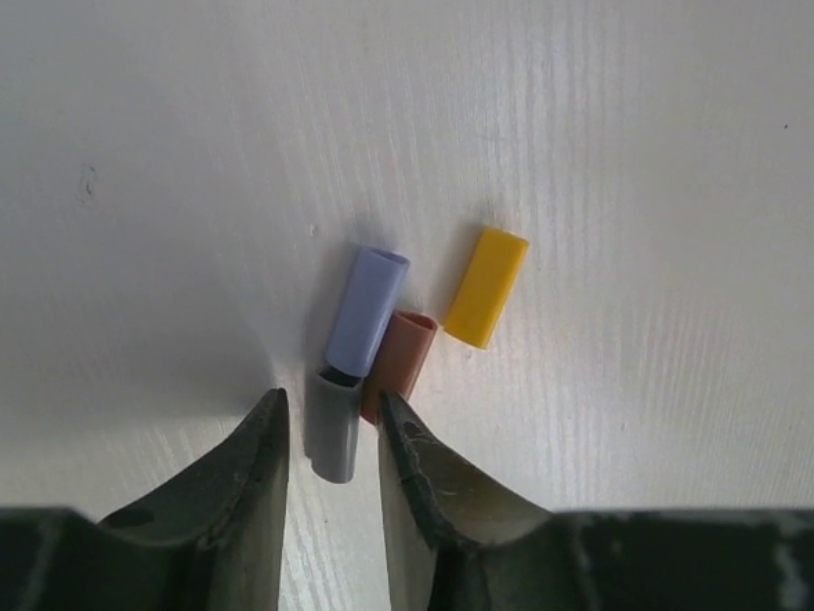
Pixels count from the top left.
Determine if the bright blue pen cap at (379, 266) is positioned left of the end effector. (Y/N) N
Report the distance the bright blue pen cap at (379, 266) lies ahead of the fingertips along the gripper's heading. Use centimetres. Approx. 1.9 cm.
